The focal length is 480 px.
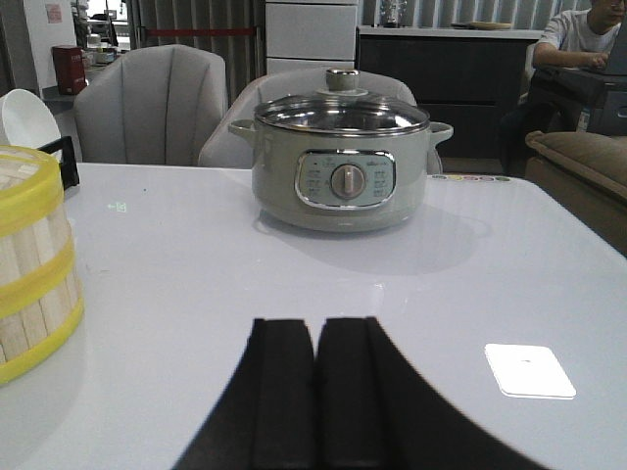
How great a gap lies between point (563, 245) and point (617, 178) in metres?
0.769

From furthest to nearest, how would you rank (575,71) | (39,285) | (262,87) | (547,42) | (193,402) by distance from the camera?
(547,42), (575,71), (262,87), (39,285), (193,402)

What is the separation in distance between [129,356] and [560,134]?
5.115 ft

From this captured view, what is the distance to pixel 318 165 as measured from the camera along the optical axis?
565mm

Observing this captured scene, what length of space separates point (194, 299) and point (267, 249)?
0.133 m

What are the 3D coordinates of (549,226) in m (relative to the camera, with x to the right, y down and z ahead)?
(0.336, 0.004, 0.684)

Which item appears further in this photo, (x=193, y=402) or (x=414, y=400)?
(x=193, y=402)

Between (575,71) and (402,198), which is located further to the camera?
(575,71)

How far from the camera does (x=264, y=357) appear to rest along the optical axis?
9.8cm

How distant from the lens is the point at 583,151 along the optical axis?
141.7cm

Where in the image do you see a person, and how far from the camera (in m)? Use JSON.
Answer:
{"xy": [578, 34], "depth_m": 2.368}

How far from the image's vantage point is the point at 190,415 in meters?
0.344

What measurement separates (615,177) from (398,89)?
0.661 metres

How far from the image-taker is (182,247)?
588mm

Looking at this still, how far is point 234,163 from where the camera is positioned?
3.153 feet

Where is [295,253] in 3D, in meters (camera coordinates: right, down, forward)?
(-0.018, 0.036, 0.581)

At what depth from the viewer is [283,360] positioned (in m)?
0.098

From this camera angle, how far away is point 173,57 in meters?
1.492
